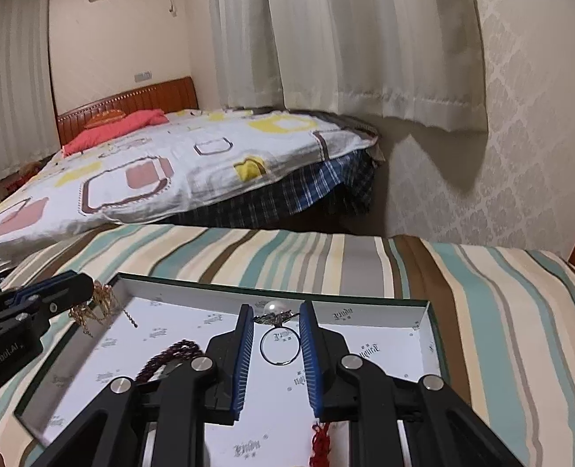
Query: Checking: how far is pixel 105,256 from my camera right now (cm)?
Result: Approximately 36.3cm.
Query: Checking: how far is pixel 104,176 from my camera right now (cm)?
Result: Approximately 62.5cm.
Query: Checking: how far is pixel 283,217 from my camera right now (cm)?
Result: Approximately 79.3cm.
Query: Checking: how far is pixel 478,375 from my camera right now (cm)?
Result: Approximately 16.4cm.
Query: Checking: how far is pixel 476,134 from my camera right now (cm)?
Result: Approximately 55.2cm.
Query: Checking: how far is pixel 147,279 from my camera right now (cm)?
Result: Approximately 26.3cm.
